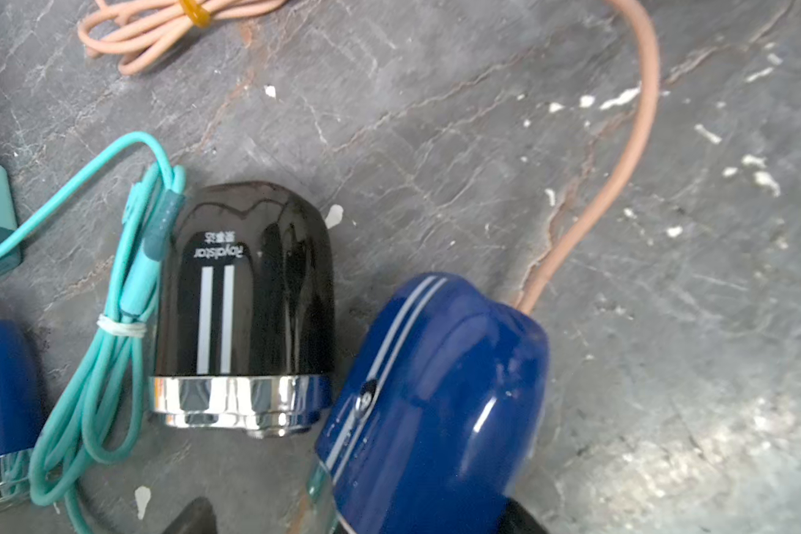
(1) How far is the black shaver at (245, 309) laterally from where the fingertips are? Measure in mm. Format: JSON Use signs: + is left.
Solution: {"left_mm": 30}
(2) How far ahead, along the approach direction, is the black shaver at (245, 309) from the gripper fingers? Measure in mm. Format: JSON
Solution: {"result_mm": 35}
